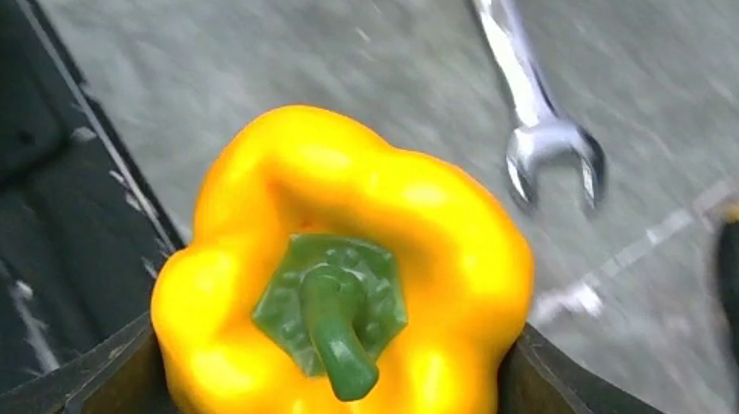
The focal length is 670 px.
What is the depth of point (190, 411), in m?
0.118
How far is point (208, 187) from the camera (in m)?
0.123
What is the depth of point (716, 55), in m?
0.305
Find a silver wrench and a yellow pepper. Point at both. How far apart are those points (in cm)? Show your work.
Silver wrench: at (550, 136), depth ≈ 29.2 cm
Yellow pepper: at (341, 297), depth ≈ 11.9 cm
Difference in the image plane ≈ 10.2 cm
Depth difference = 29.2 - 11.9 = 17.3 cm
Distance = sqrt(difference in the image plane^2 + depth difference^2) = sqrt(10.2^2 + 17.3^2) = 20.1 cm
